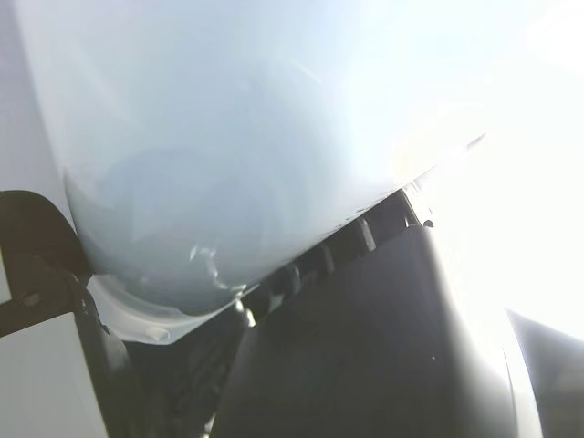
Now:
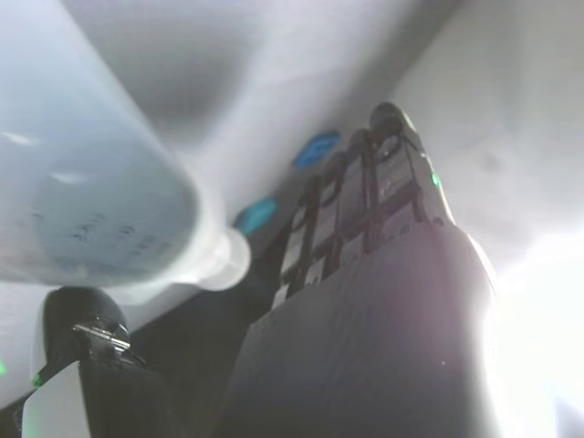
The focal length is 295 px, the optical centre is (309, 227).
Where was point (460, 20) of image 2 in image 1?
out of view
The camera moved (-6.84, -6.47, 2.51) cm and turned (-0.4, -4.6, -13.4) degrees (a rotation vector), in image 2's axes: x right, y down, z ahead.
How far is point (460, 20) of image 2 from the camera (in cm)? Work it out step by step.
Same point in image 1: out of view, so can't triangulate
Depth ≈ 24.2 cm
